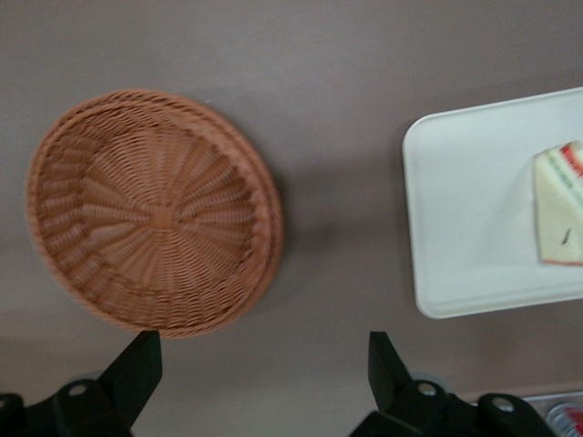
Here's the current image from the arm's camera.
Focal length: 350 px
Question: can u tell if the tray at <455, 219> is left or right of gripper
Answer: Right.

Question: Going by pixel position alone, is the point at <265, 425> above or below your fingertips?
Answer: Below.

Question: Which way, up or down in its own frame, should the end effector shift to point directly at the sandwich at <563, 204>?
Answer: Up.

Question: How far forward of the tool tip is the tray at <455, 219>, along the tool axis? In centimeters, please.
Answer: 28.2 centimeters.

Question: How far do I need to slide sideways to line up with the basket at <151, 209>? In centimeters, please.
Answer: Left 16.1 centimeters.

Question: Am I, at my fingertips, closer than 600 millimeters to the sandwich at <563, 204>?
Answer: Yes.

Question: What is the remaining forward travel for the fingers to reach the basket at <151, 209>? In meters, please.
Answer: 0.278 meters.

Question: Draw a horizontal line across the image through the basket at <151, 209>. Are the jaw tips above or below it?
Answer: Below.

